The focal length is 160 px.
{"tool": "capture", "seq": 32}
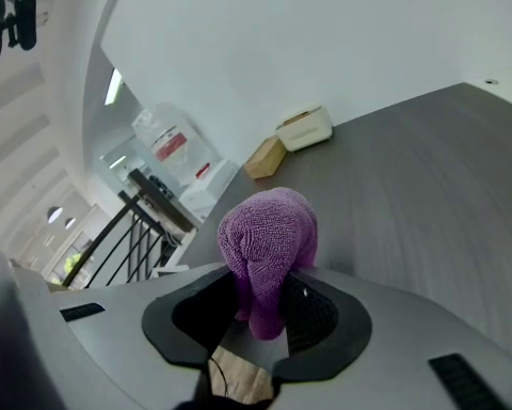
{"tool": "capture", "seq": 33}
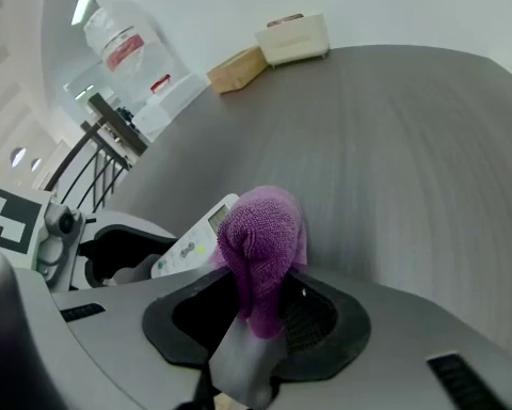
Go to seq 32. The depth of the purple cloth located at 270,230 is 0.09 metres.
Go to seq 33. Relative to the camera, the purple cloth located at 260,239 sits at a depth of 0.08 metres.
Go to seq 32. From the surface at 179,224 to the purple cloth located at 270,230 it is 2.33 metres.
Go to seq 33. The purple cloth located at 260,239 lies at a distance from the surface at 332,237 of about 0.08 metres.
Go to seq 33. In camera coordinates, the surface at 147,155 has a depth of 0.43 metres.
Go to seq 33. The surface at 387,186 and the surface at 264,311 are 0.15 metres apart.
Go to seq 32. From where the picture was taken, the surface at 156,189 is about 1.96 metres away.
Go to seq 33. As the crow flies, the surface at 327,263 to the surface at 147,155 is 0.54 metres.
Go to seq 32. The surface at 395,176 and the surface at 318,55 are 0.52 metres apart.
